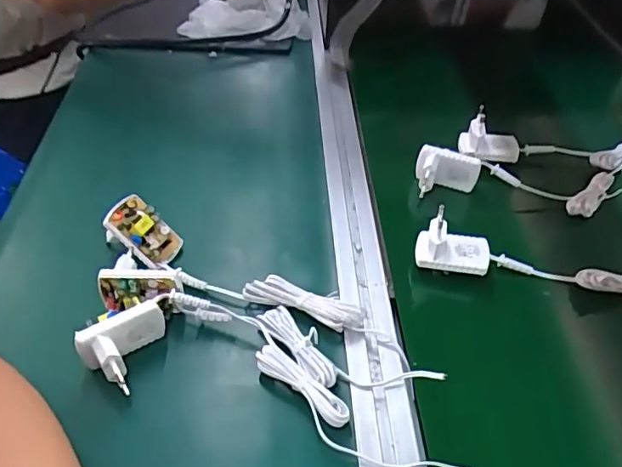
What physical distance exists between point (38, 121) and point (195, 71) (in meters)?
0.426

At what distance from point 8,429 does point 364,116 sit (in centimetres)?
72.2

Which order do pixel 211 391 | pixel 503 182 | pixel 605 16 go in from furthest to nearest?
1. pixel 605 16
2. pixel 503 182
3. pixel 211 391

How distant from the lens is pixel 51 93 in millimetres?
966

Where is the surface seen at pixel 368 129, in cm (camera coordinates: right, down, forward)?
(9.3, -16.7, 89.6)

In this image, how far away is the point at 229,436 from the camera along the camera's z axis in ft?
1.152

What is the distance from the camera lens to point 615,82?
2.871 feet

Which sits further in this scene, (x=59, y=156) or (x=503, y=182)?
(x=59, y=156)

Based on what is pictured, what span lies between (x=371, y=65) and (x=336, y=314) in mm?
507

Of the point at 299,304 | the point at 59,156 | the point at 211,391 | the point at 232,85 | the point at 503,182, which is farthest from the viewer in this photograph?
the point at 59,156

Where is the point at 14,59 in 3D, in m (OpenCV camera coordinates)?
(-0.515, -0.298, 0.965)

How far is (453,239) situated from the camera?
1.544 ft

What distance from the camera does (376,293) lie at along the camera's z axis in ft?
1.450

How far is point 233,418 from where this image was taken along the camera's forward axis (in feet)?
1.175

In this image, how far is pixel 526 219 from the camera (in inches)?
22.57

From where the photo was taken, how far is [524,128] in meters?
0.905

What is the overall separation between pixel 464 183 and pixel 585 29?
0.456m

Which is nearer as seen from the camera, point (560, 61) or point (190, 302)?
point (190, 302)

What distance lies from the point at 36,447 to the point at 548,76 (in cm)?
87.2

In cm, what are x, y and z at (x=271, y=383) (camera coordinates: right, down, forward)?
(-2.8, 10.7, 37.8)

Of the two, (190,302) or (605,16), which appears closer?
(190,302)

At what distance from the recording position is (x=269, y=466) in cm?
33.8

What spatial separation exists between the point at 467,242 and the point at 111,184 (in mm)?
785
